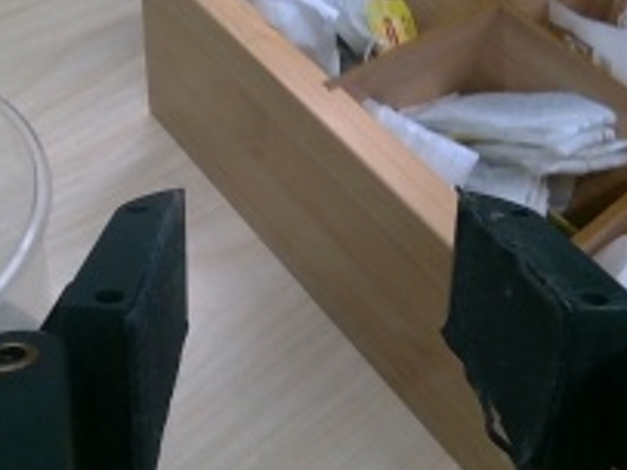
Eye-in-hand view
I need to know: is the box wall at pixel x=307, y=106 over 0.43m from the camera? no
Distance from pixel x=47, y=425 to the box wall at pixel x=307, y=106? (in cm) 12.7cm
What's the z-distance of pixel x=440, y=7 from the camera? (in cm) 22.5cm
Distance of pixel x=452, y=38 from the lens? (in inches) 8.0in
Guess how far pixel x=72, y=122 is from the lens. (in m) 0.254m
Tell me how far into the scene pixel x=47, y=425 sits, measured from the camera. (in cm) 5.9cm
